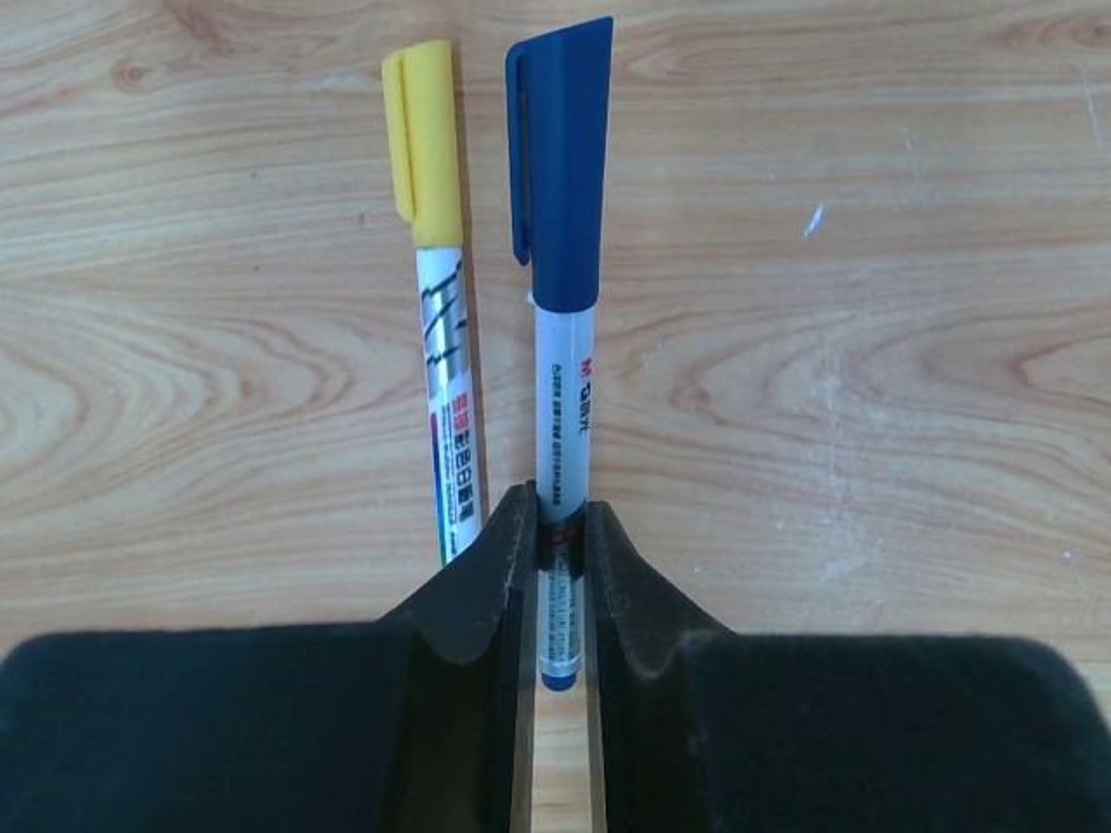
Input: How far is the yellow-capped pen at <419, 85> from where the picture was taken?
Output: Around 13.7 centimeters
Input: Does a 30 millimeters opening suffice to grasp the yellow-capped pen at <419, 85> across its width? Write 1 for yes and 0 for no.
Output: 1
